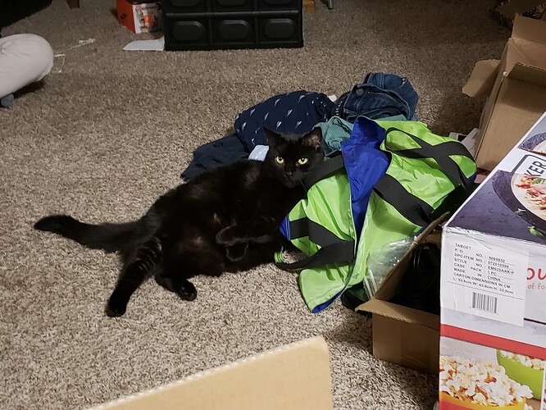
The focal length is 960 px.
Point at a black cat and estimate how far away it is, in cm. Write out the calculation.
Position in the image: (204, 222)
Edges: (39, 230), (322, 158)
Apparent span = sqrt((322 - 39)**2 + (230 - 158)**2) = 292 px
True span ~ 67.1 cm
Depth = focal length * true span / apparent span = 960 * 67.1 / 292 = 220.6 cm
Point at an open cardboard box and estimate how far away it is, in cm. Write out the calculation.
Position in the image: (405, 321)
Edges: (403, 364), (433, 221)
Apparent span = sqrt((433 - 403)**2 + (364 - 221)**2) = 146 px
True span ~ 28.7 cm
Depth = focal length * true span / apparent span = 960 * 28.7 / 146 = 188.7 cm
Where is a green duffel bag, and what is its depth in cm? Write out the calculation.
Position in the image: (369, 202)
Edges: (298, 276), (438, 135)
Apparent span = sqrt((438 - 298)**2 + (276 - 135)**2) = 199 px
True span ~ 43.3 cm
Depth = focal length * true span / apparent span = 960 * 43.3 / 199 = 208.9 cm
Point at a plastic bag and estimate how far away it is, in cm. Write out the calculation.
Position in the image: (384, 263)
Edges: (364, 289), (407, 236)
Apparent span = sqrt((407 - 364)**2 + (289 - 236)**2) = 68 px
True span ~ 14.4 cm
Depth = focal length * true span / apparent span = 960 * 14.4 / 68 = 203.3 cm
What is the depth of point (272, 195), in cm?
220.6
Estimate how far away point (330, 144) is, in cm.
232.5
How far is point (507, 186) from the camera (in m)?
1.662
